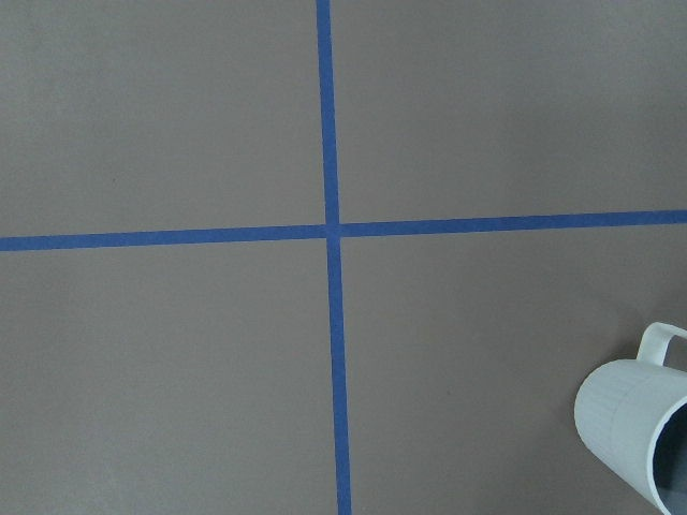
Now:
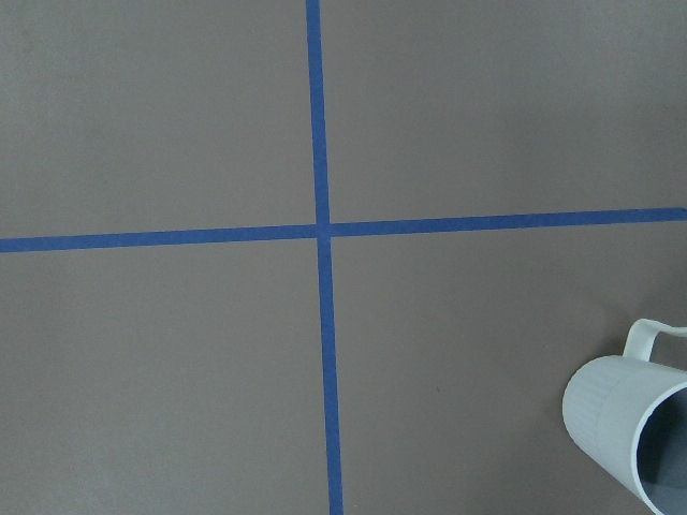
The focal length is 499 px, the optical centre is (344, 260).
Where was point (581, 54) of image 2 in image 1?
[595, 52]
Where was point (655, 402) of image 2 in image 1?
[671, 409]
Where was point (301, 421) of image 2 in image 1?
[309, 422]
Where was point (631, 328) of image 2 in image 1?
[645, 332]
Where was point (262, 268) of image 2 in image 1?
[271, 268]
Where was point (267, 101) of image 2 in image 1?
[277, 99]
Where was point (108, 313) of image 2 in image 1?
[116, 313]
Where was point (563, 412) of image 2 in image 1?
[575, 416]
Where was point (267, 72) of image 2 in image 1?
[277, 70]
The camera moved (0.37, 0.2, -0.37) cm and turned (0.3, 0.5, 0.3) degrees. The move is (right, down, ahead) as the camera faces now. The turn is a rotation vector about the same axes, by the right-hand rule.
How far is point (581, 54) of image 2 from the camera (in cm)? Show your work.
Same point in image 1: (595, 52)
Lens distortion: small
Without the rotation = (595, 52) rotated by (-0.3, -0.5, -0.3) degrees = (588, 55)
Shift in x = 588 - 581 = 7 px, too small to triangulate
Depth ≈ 36.7 cm
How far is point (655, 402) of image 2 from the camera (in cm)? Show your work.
Same point in image 1: (671, 409)
Lens distortion: small
Without the rotation = (671, 409) rotated by (-0.3, -0.5, -0.3) degrees = (666, 409)
Shift in x = 666 - 655 = 11 px
Pixels from centre = 666 - 344 = 322 px
Depth = (focal length · move right - pixels from centre · move ahead) / shift = (499 · 0.37 - 322 · (-0.37)) / 11 = (184.63 - (-119.14)) / 11 = 303.77 / 11 = 27.6 cm
